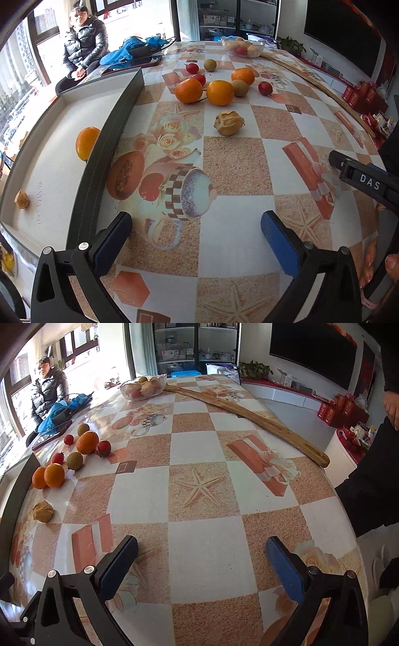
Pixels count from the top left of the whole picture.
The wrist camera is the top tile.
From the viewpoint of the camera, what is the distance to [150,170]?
0.14 metres

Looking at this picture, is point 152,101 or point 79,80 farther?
point 79,80

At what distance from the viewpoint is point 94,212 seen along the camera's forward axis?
0.11m

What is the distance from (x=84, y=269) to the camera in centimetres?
4.3

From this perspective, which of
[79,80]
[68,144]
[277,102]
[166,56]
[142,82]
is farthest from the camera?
[79,80]

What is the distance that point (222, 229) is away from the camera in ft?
0.35

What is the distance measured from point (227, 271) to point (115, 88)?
31.5 cm

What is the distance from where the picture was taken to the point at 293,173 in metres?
0.13

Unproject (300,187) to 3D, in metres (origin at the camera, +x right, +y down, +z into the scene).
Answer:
(0.100, 0.018, 0.122)

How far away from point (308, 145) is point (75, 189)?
0.885ft

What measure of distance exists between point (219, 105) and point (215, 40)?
60.03 inches

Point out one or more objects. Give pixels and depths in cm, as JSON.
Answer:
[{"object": "oranges", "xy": [220, 93], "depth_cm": 16.7}, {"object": "husked fruit", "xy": [229, 122], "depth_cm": 13.9}, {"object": "tray wall", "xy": [109, 139], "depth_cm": 13.5}]

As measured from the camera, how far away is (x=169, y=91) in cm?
21.0

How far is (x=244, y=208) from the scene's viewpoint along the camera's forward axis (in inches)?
4.55

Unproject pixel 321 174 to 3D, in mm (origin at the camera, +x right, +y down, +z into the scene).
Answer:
(140, 6, 128)

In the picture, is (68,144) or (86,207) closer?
(86,207)

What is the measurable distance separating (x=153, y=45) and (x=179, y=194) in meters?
0.49

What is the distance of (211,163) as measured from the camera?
14.0cm
